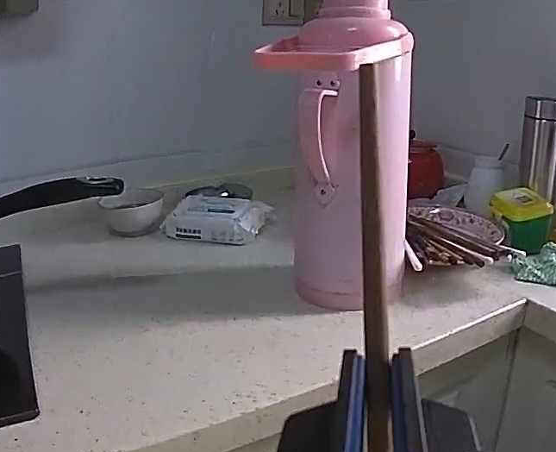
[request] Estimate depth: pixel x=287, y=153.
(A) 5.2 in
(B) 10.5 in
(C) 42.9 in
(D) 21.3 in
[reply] C
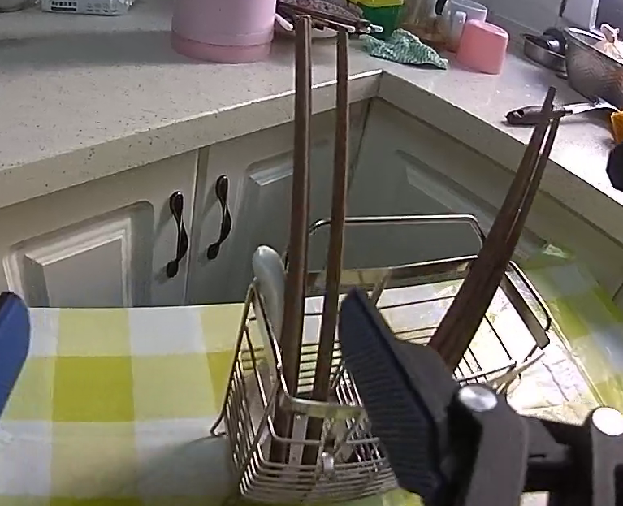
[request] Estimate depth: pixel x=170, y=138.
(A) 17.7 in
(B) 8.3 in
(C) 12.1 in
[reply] A
